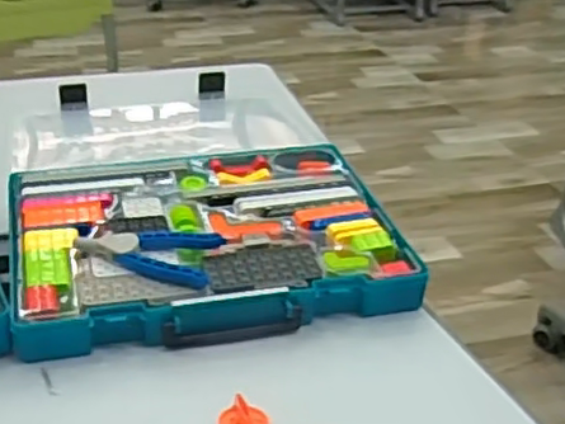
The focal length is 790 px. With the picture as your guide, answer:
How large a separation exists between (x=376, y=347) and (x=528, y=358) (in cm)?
109.8

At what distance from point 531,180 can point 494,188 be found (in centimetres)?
9.9

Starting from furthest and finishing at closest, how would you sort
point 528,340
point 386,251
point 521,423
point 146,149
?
point 528,340, point 146,149, point 386,251, point 521,423

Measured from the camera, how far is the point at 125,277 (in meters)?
0.67

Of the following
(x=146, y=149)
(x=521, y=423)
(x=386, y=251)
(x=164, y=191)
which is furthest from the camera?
(x=146, y=149)

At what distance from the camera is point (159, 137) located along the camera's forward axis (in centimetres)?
102.5

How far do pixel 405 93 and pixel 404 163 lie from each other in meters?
0.59

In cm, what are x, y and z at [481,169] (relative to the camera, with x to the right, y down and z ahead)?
(56.2, -11.9, 231.7)

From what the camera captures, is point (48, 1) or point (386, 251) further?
point (48, 1)

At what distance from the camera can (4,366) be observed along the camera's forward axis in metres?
0.63

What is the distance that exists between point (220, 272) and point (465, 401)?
0.23 meters

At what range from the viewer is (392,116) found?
2.75m

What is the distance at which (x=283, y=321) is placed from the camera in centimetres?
66.8

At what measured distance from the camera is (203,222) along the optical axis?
75.9 centimetres

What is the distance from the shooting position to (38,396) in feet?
1.96

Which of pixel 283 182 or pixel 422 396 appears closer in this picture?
pixel 422 396

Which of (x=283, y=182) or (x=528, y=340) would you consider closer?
(x=283, y=182)

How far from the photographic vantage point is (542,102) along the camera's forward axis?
2686mm

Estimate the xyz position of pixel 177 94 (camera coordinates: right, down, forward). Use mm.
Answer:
(-146, -162, 1093)

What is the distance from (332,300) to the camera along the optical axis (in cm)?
67.7

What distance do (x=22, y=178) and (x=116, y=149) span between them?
0.764 feet

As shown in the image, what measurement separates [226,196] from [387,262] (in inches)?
7.29

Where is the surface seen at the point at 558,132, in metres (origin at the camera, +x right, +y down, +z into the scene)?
(0.806, -0.230, 2.429)
